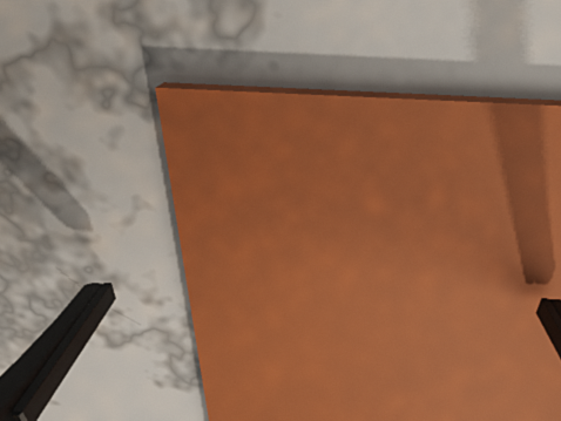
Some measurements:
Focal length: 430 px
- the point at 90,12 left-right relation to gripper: Left
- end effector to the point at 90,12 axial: 1 cm
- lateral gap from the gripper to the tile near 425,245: Right: 2 cm
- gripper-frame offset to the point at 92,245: Left: 5 cm; up: 1 cm; forward: 1 cm
